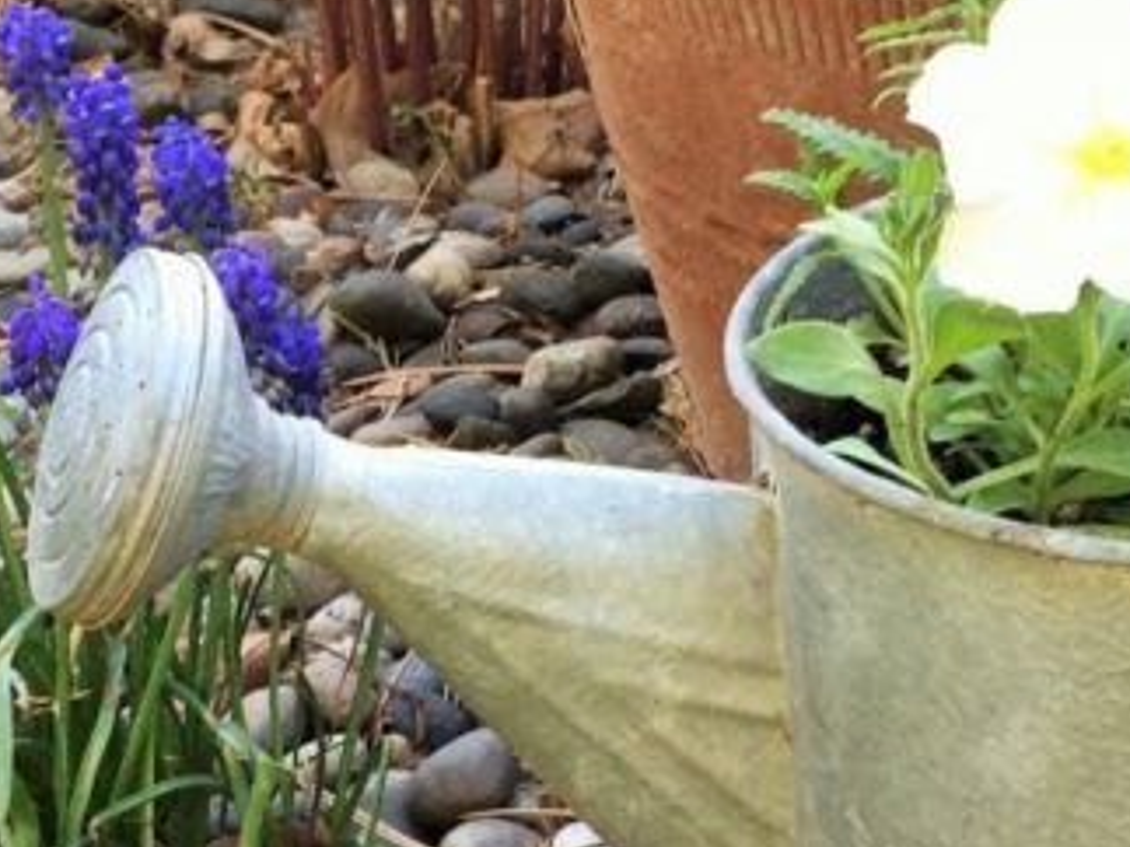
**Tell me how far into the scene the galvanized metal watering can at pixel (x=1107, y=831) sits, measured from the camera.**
83.9 centimeters

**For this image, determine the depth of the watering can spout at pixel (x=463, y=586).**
90.6 centimeters

